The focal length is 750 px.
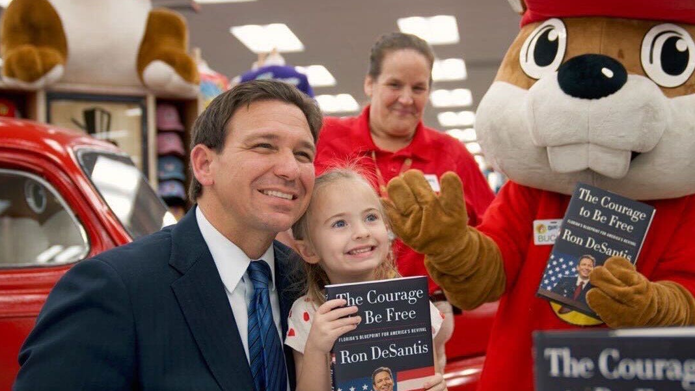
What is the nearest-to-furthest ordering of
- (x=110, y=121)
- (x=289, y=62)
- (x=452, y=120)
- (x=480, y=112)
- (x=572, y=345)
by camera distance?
(x=572, y=345) → (x=480, y=112) → (x=110, y=121) → (x=289, y=62) → (x=452, y=120)

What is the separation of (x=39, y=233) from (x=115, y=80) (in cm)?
171

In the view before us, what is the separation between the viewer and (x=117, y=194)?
283 centimetres

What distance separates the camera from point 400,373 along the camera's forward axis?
1.35 meters

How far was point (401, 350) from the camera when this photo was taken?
53.2 inches

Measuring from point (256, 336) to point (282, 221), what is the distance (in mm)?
237

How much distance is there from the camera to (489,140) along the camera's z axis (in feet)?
6.22

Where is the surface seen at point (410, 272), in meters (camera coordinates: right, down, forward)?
(0.21, 0.26, 2.49)

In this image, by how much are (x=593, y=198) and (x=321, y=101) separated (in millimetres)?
12215

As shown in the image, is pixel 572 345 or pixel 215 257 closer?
pixel 572 345

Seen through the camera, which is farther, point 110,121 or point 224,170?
point 110,121

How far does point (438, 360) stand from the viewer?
1.70 metres

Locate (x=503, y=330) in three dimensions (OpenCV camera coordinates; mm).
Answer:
(405, 352, 1906)

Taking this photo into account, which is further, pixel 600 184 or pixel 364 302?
pixel 600 184

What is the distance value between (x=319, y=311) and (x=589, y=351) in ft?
2.41

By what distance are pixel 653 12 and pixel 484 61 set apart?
974 centimetres

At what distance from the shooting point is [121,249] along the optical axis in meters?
1.53

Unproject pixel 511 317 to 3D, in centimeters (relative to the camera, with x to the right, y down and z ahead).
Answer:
(42, 31, 190)

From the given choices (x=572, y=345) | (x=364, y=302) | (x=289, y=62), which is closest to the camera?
(x=572, y=345)

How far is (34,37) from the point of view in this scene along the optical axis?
3961 mm

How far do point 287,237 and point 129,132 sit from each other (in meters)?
2.39

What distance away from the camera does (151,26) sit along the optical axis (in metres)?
4.21

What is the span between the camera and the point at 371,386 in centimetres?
134
